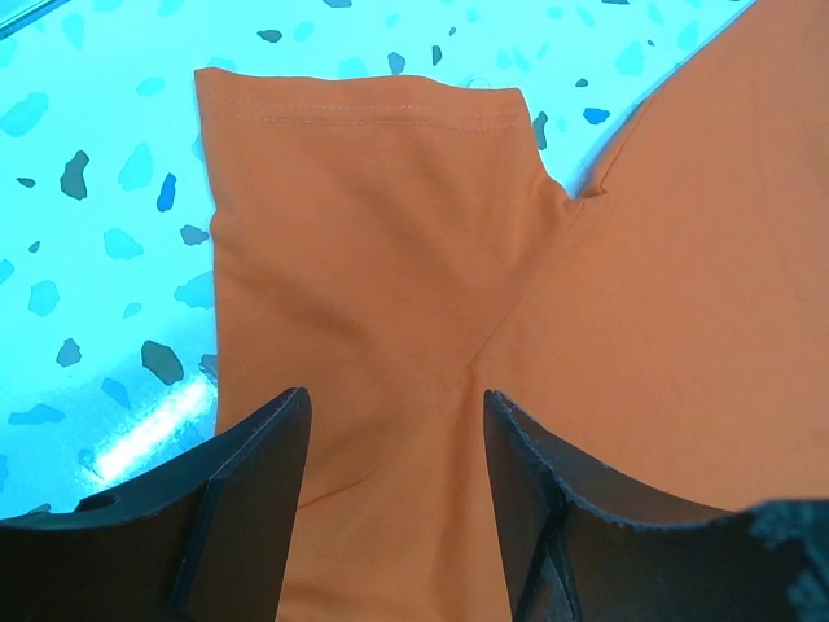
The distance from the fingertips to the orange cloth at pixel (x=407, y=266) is 95 millimetres.
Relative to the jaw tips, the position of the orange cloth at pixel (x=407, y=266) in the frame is higher.
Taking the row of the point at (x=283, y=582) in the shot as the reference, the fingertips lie above it.
